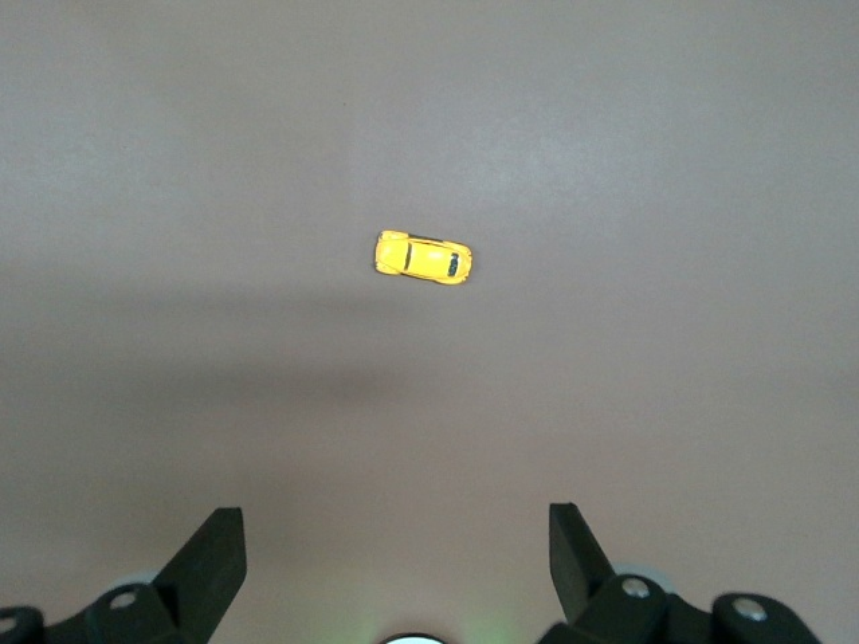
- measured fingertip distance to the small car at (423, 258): 42.6 centimeters
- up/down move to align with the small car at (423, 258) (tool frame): 8.4 centimeters up
